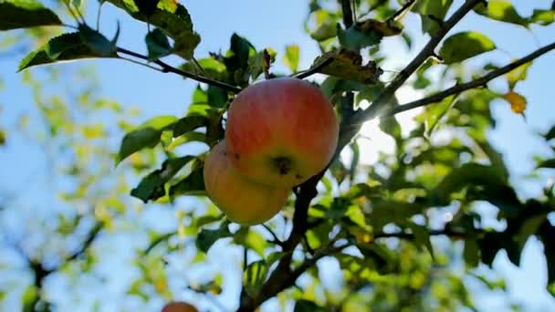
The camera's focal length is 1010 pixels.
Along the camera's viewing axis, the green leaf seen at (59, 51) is 670 mm out.
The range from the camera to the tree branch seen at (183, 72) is 687 mm.
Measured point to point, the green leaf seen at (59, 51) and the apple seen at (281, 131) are 157 mm apart.
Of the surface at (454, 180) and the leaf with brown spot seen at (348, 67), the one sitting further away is the surface at (454, 180).
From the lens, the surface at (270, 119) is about 683 mm away.
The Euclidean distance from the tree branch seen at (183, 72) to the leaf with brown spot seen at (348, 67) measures 113 mm.
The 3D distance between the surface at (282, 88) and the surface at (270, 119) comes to 24 mm.
